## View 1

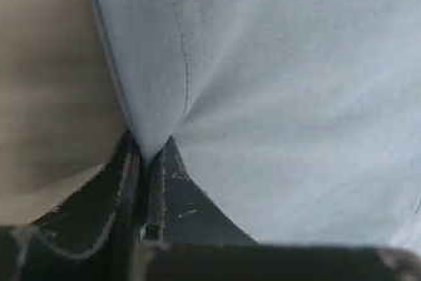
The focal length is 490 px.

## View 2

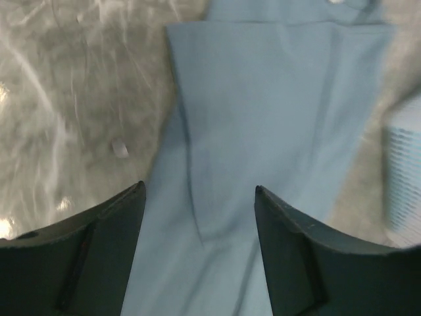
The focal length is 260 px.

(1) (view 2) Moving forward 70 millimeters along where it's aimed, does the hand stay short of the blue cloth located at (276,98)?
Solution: Yes.
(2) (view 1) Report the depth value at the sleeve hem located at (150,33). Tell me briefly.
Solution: Depth: 133 millimeters.
